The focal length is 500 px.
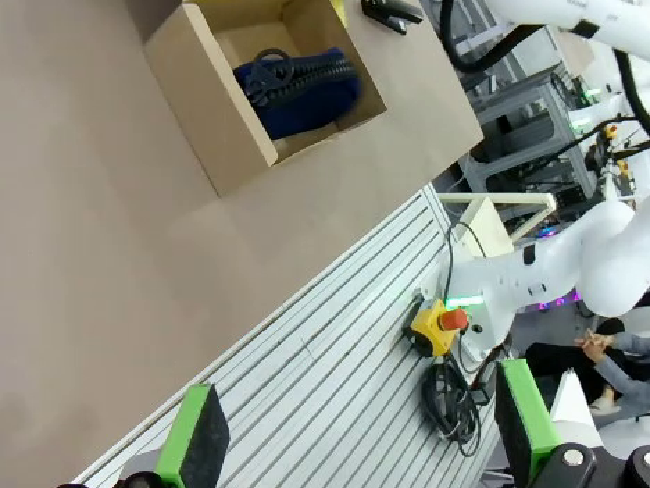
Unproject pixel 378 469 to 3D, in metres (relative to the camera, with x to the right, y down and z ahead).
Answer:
(0.084, 0.367, 0.766)

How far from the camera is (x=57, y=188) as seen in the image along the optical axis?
38.9 centimetres

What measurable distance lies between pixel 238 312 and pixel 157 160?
16.9cm

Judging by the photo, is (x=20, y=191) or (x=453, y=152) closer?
(x=20, y=191)

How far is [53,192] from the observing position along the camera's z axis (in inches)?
15.15

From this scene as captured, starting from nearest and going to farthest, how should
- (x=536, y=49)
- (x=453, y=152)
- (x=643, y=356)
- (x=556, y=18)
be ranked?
(x=556, y=18) < (x=453, y=152) < (x=643, y=356) < (x=536, y=49)

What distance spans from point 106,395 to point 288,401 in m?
0.34

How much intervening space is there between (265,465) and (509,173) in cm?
243.8

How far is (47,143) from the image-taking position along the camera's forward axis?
38.9 centimetres

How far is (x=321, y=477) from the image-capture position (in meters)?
0.68

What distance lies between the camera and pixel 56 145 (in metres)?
0.39

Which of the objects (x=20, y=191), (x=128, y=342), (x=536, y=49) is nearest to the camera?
(x=20, y=191)

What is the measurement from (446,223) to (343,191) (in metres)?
0.49

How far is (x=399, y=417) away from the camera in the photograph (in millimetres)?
828

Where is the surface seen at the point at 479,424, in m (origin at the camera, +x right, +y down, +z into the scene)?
(0.304, 0.359, 0.926)

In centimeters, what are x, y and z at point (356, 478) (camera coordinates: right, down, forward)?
(4.5, 36.5, 72.7)

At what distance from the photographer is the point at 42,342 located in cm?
35.0

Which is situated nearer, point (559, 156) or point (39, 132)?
point (39, 132)

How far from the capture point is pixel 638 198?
7.636ft

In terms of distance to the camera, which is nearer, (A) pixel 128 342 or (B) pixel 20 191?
(B) pixel 20 191

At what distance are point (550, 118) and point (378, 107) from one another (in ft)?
7.23

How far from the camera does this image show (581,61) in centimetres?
234.5

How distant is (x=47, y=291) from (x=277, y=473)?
1.350 feet
